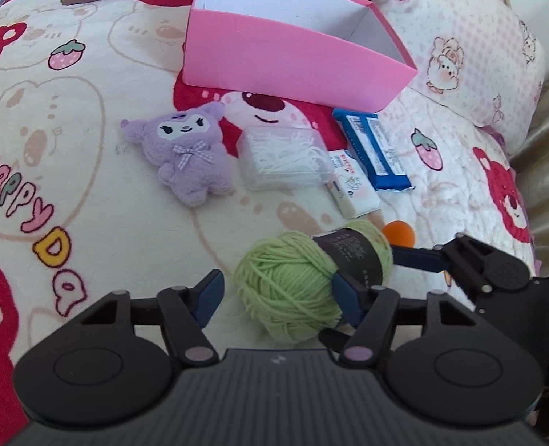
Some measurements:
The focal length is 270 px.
Depth-wise, the spot at pixel (288,180) or the spot at pixel (177,1): which comes first? Answer: the spot at pixel (288,180)
Say the depth of the spot at pixel (203,95). Answer in millimetres. Answer: 286 mm
Which one's further back, the spot at pixel (481,231) or the spot at pixel (128,262)? Answer: the spot at pixel (481,231)
How far is the spot at pixel (131,41) from me, looking through this camera? Answer in millimetres. Answer: 286 mm
